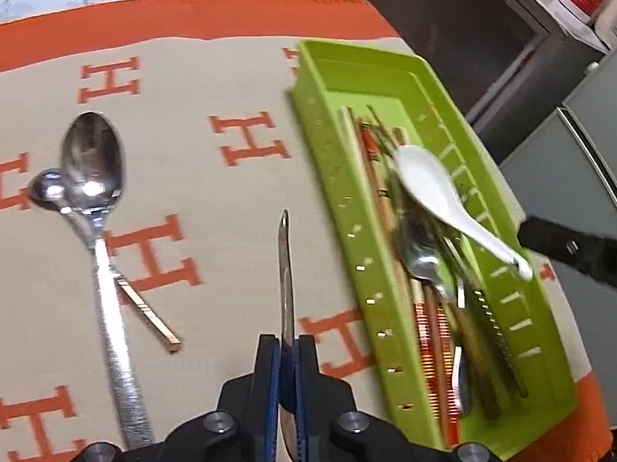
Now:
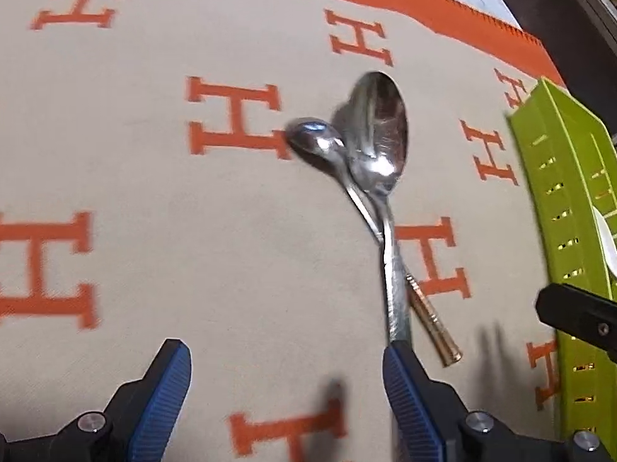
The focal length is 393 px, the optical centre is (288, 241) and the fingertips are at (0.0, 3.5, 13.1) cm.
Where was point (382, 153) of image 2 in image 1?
[91, 178]
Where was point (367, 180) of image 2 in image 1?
[81, 205]
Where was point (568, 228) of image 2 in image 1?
[343, 185]
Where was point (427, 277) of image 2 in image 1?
[146, 274]
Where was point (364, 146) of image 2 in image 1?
[75, 177]
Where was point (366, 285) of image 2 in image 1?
[83, 293]
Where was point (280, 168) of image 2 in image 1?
[22, 217]
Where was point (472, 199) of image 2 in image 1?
[215, 188]
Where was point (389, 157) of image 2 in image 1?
[99, 179]
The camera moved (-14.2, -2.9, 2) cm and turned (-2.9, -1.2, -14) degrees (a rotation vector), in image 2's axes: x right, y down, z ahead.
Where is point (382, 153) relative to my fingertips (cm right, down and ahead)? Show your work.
Same point in image 1: (91, 178)
Lens distortion: too large to triangulate
Estimated depth ~ 17.6 cm
Right of the camera ~ 4.4 cm
Down from the camera ~ -4.1 cm
Offset = (right, down, depth) - fingertips = (4.4, -4.1, 17.6) - (0.0, 3.5, 13.1) = (4.4, -7.6, 4.5) cm
Between the fingers? no
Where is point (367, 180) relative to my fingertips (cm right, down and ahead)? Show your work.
Same point in image 1: (81, 205)
Lens distortion: too large to triangulate
Estimated depth ~ 17.8 cm
Right of the camera = (x - centre x) * depth / focal length = (367 - 288) * 17.8 / 393 = 3.6 cm
Down from the camera = (y - centre y) * depth / focal length = (180 - 241) * 17.8 / 393 = -2.8 cm
Offset = (right, down, depth) - fingertips = (3.6, -2.8, 17.8) - (0.0, 3.5, 13.1) = (3.6, -6.3, 4.7) cm
Between the fingers? no
